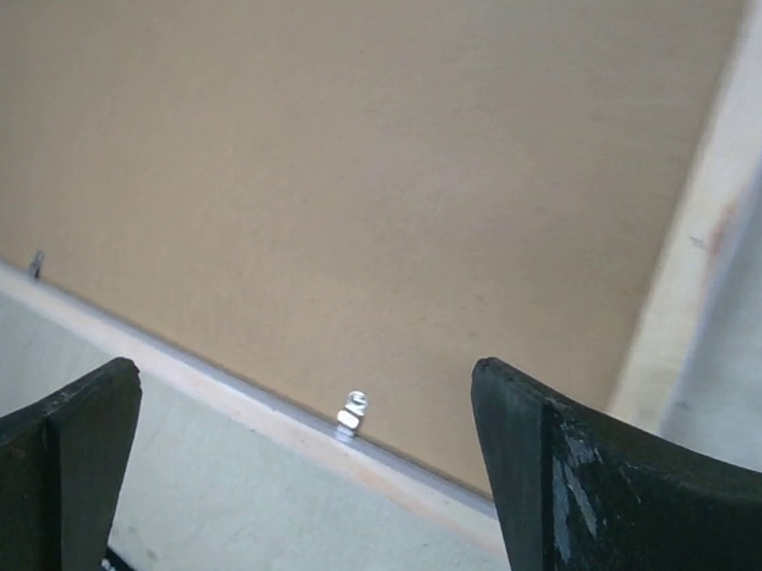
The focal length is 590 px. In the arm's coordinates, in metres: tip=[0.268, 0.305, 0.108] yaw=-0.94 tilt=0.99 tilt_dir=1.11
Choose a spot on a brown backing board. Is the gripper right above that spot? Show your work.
Brown backing board: pixel (341, 171)
Where the gripper would land: (451, 337)
Offset right in the picture ~ -0.046 m
Offset up in the picture ~ 0.067 m
Picture right, in the arm's axes = (cos(yaw), sin(yaw)) = (cos(-0.94), sin(-0.94)) = (0.590, -0.808)
Picture up, in the arm's axes = (-sin(yaw), cos(yaw)) = (0.808, 0.590)
Move = offset right * picture right + offset up * picture up = -0.046 * (0.590, -0.808) + 0.067 * (0.808, 0.590) = (0.027, 0.077) m
Target = tip + move = (0.268, 0.305) + (0.027, 0.077) = (0.295, 0.382) m
Distance to move = sqrt(0.027**2 + 0.077**2) = 0.082 m
Lined up (within 0.02 m)? 0.082 >= 0.02, so no
